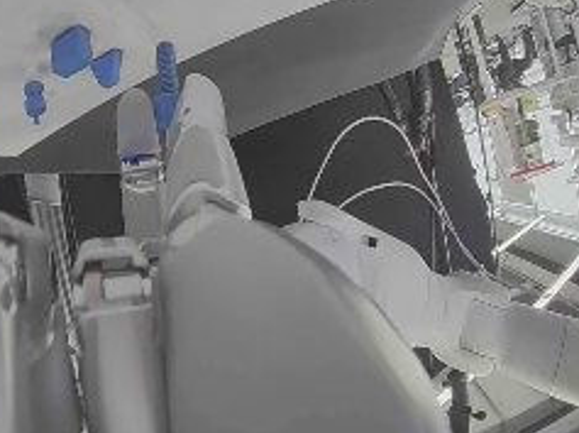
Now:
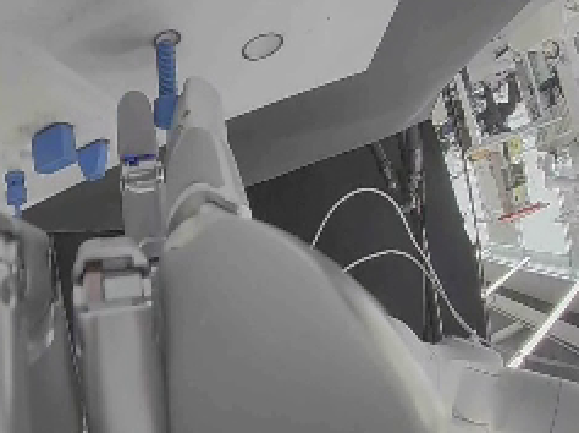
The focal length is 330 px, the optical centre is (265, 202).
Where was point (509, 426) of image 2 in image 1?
[516, 361]
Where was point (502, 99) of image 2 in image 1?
[517, 54]
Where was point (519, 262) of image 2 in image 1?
[530, 222]
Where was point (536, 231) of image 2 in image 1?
[549, 190]
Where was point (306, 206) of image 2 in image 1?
[317, 147]
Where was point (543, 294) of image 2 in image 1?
[555, 255]
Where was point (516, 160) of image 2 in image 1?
[531, 116]
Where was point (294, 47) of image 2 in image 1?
out of view
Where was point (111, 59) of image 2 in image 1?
out of view
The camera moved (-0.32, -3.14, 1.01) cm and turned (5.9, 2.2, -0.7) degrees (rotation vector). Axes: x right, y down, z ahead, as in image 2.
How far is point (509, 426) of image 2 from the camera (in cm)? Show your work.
In image 1: (516, 361)
Lens distortion: too large to triangulate
Estimated depth ≈ 33.6 cm
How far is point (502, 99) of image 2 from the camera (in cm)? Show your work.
In image 1: (517, 54)
Lens distortion: too large to triangulate
Estimated depth ≈ 300.3 cm
